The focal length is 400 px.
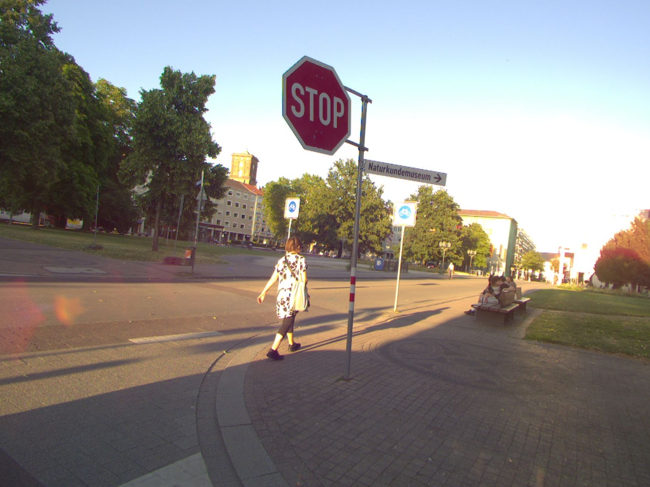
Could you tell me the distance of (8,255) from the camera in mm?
13828

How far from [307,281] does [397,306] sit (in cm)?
844

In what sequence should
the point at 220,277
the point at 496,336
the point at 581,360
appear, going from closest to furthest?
the point at 581,360 → the point at 496,336 → the point at 220,277

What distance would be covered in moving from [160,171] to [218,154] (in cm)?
384

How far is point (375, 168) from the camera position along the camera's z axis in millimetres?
4676

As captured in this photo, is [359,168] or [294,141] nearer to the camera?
[294,141]

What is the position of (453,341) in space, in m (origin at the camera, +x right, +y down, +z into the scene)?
(2.50, 1.82, 7.63)

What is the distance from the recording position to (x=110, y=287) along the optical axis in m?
9.86

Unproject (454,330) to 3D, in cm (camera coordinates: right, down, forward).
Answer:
(296, 192, 895)

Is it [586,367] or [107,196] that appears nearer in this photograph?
[586,367]

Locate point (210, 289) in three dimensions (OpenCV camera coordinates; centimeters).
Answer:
(-327, 128, 1162)

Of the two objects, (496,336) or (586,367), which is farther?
(496,336)

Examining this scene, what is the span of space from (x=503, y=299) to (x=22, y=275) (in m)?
12.1

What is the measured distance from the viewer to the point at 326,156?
4169 millimetres

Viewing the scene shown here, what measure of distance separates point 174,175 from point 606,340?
66.2ft

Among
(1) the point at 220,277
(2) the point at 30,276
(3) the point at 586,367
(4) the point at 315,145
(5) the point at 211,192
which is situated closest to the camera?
(4) the point at 315,145

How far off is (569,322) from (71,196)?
3623 centimetres

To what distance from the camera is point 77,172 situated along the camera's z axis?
33.2m

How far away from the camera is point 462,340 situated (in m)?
7.80

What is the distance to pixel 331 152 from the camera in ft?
13.7

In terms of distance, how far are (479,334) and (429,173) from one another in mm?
5307

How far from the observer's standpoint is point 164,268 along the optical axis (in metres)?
16.3

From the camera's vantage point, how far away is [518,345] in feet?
25.4
